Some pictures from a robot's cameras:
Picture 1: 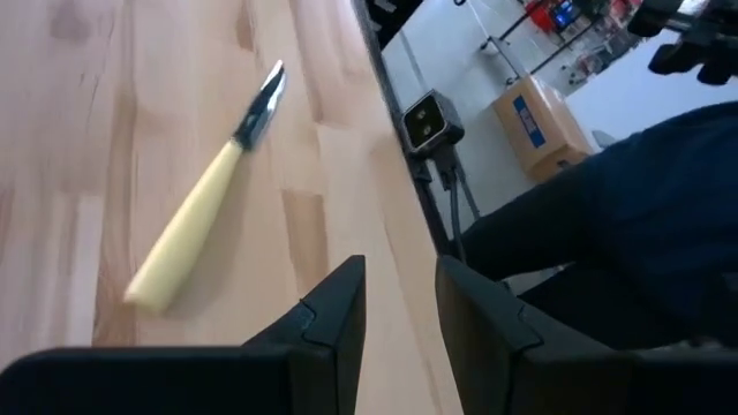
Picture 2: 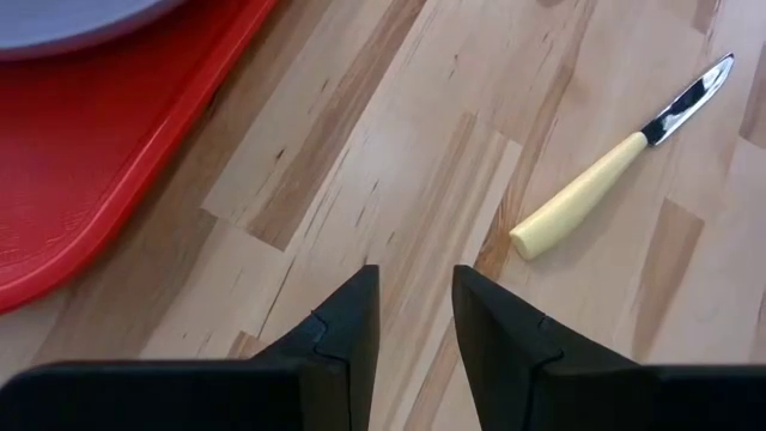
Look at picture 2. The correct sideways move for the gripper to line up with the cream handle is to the right.
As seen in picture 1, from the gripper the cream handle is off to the left.
